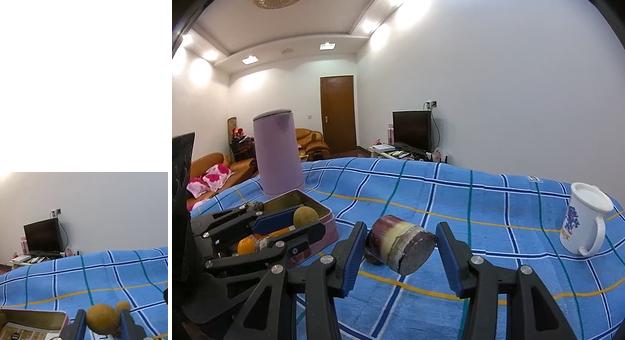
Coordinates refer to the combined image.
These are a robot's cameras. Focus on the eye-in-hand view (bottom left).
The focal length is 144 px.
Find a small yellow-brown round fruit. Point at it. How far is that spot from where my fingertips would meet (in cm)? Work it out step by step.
Where the fingertips would meet: pixel (103, 315), depth ≈ 13.1 cm
Small yellow-brown round fruit: pixel (102, 321), depth ≈ 10.7 cm
Forward = object depth - fingertip depth = 10.7 - 13.1 = -2.4 cm
Right of the fingertips ≈ -0.1 cm
Down from the fingertips ≈ -0.1 cm
Straight-line distance = √(forward² + right² + down²) = √((-2.4)² + (-0.1)² + (-0.1)²) = 2.4 cm
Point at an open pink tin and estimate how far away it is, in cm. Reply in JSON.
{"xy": [31, 313], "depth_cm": 21.0}
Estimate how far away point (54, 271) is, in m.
0.362
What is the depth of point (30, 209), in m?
1.896
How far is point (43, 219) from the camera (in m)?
1.841
